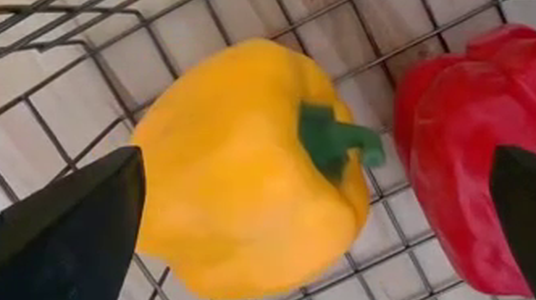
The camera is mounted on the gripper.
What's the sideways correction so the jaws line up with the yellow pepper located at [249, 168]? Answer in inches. 0.6 in to the left
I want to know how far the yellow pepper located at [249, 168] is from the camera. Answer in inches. around 5.4 in
